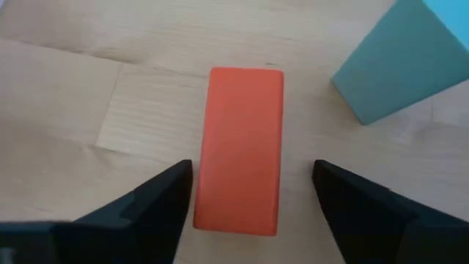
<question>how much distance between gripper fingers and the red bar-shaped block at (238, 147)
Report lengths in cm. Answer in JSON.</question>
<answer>{"answer_cm": 2.2}</answer>
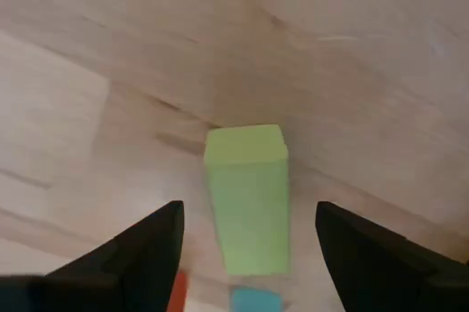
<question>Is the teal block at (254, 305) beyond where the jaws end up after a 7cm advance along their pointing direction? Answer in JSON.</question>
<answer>{"answer": false}</answer>
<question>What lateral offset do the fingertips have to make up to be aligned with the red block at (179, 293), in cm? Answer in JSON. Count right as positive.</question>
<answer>{"right_cm": -3.7}</answer>
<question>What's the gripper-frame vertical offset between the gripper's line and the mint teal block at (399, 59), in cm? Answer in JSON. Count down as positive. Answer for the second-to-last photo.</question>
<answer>{"down_cm": -5.0}</answer>
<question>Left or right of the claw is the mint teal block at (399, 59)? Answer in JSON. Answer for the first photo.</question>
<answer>{"answer": "right"}</answer>
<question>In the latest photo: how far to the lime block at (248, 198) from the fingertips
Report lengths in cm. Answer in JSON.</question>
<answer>{"answer_cm": 0.5}</answer>
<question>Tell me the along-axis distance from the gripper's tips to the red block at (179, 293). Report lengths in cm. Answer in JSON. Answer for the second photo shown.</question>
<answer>{"answer_cm": 3.1}</answer>
